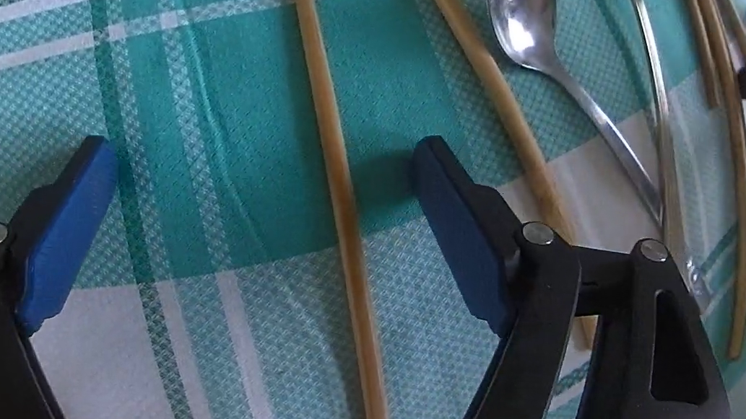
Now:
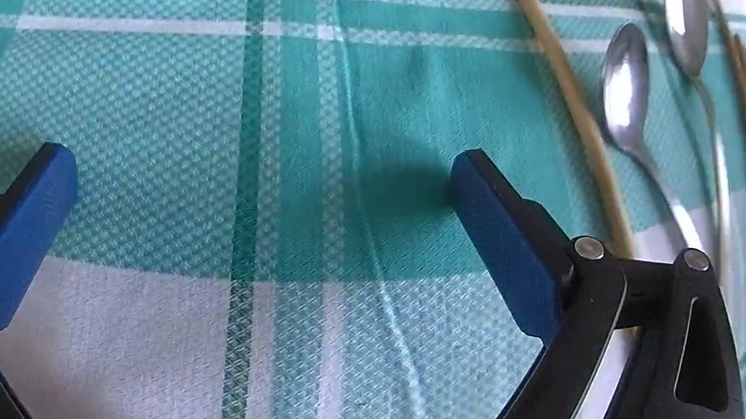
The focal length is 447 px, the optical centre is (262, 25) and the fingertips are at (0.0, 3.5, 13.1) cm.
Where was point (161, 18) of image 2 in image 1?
[20, 48]
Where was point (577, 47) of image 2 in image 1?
out of view
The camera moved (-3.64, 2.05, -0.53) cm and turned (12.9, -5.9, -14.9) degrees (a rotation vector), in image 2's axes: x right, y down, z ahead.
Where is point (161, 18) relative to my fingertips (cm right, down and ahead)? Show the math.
In image 1: (20, 48)
Lens distortion: too large to triangulate
Depth: about 13.9 cm
Right of the camera = (x - centre x) * depth / focal length = (161 - 262) * 13.9 / 447 = -3.1 cm
Down from the camera = (y - centre y) * depth / focal length = (18 - 25) * 13.9 / 447 = -0.2 cm
Offset = (right, down, depth) - fingertips = (-3.1, -0.2, 13.9) - (0.0, 3.5, 13.1) = (-3.1, -3.7, 0.8) cm
If I closed now, would that point be between the fingertips? no
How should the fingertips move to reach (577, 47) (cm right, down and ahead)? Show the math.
In image 1: out of view, so can't triangulate
Depth: about 13.7 cm
Right of the camera: about 11.8 cm
Down from the camera: about 0.8 cm
Offset = (right, down, depth) - fingertips = (11.8, 0.8, 13.7) - (0.0, 3.5, 13.1) = (11.8, -2.7, 0.6) cm
If I closed now, would that point be between the fingertips? no
